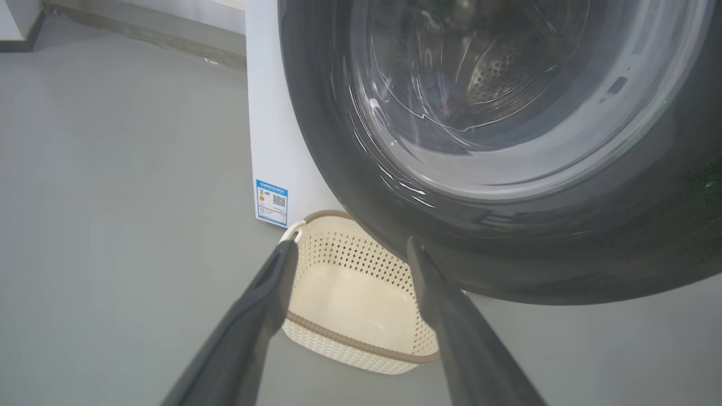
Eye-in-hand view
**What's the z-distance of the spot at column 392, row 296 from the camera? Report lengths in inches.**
21.4 in.

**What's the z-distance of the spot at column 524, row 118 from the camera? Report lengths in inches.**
14.8 in.

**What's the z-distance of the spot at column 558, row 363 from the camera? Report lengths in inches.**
20.1 in.

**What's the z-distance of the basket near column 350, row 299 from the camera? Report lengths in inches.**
20.5 in.

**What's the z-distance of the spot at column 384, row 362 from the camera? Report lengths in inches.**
14.0 in.

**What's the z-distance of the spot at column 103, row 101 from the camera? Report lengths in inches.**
30.0 in.

